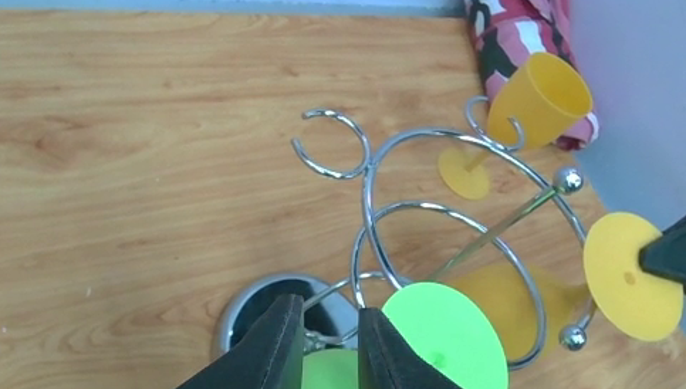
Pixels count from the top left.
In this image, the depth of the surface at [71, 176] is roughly 20.1 in.
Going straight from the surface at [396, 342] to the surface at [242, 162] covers 19.8 in.
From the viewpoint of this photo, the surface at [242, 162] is 23.6 in away.
